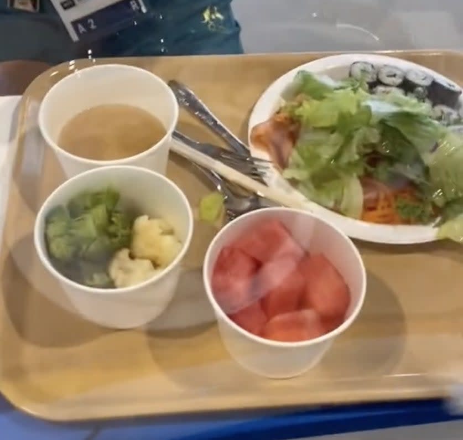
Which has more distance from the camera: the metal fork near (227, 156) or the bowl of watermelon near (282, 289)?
The metal fork
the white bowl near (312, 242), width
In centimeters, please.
11.6 cm
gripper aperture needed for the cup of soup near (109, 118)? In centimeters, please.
11.3 cm
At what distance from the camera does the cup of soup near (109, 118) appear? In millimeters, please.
932 mm
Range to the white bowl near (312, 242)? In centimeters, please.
84.7 cm
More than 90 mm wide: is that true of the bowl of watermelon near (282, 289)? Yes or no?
Yes
